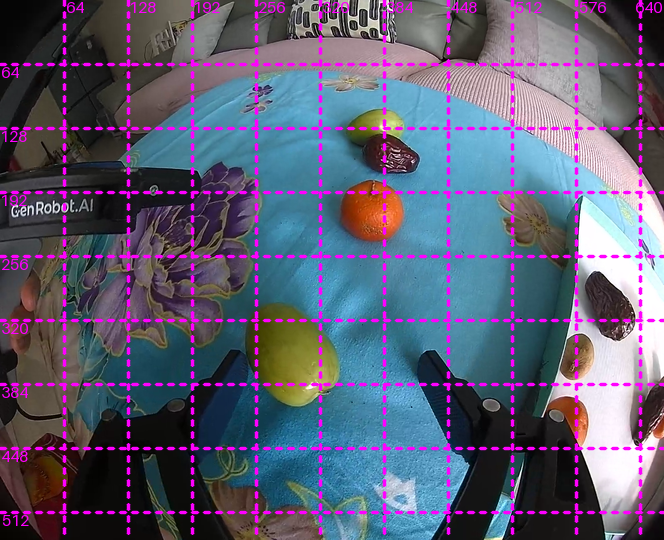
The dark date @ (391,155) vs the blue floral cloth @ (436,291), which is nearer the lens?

blue floral cloth

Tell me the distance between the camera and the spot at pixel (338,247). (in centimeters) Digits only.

15.5

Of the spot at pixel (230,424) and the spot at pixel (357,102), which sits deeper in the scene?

spot at pixel (357,102)

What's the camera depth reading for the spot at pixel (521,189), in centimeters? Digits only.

17.2

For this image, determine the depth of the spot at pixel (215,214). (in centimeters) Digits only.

17.7

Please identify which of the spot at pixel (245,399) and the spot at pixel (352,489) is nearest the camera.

spot at pixel (352,489)

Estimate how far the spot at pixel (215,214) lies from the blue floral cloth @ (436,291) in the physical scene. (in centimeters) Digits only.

16.5

